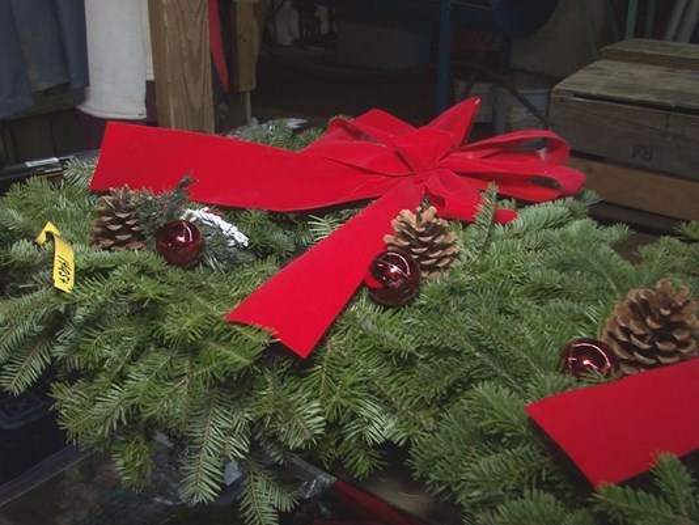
Estimate depth: the yellow price tag @ (59, 258).
=> The camera is 1001 millimetres from the yellow price tag @ (59, 258).
Estimate depth: the red ribbon bow @ (334, 181).
=> The camera is 1135 millimetres from the red ribbon bow @ (334, 181).
Estimate depth: pixel (312, 303).
=> The camera is 951 millimetres from pixel (312, 303).
Estimate depth: the red ornament ball @ (588, 358).
=> The camera is 870 millimetres from the red ornament ball @ (588, 358).
Estimate depth: the red ribbon tail @ (323, 276).
=> The camera is 980 millimetres from the red ribbon tail @ (323, 276).
